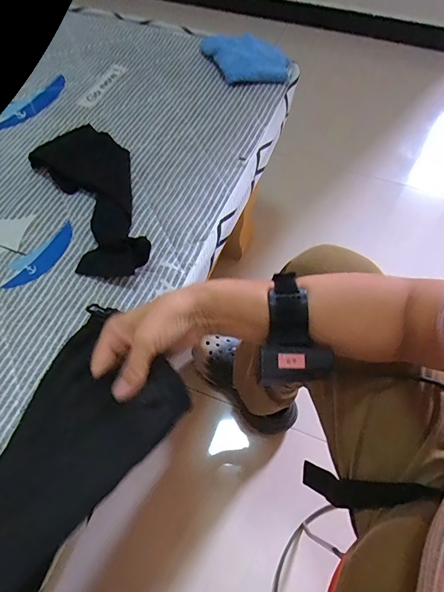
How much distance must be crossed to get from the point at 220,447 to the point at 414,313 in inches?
51.28

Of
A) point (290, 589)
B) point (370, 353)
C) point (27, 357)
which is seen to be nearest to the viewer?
point (370, 353)

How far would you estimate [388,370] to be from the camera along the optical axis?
15.34 inches

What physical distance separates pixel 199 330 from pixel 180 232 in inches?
7.53

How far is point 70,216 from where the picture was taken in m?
0.53

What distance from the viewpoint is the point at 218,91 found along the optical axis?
682mm

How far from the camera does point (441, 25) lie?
1920 mm

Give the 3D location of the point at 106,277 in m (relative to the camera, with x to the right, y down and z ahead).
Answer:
(-0.142, -0.023, 0.480)

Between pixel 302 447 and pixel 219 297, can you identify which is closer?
pixel 219 297

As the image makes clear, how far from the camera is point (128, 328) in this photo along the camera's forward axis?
34.4 centimetres

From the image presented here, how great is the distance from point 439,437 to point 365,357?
111mm

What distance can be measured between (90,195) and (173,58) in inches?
14.54

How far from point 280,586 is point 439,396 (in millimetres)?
548

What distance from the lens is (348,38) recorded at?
2.05 metres

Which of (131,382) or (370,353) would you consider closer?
(131,382)

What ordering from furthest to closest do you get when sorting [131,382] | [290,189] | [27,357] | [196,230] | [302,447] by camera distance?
[290,189] → [302,447] → [196,230] → [27,357] → [131,382]

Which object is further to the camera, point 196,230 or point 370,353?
point 196,230

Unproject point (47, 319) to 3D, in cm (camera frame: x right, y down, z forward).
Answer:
(-20.4, 2.8, 45.6)

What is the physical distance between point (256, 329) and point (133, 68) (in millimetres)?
599

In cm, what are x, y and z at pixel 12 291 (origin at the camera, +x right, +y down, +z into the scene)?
(-25.6, -0.5, 47.7)

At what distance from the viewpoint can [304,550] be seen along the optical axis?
717 mm

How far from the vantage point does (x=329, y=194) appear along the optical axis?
1.51 meters

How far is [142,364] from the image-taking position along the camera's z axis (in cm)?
32.4
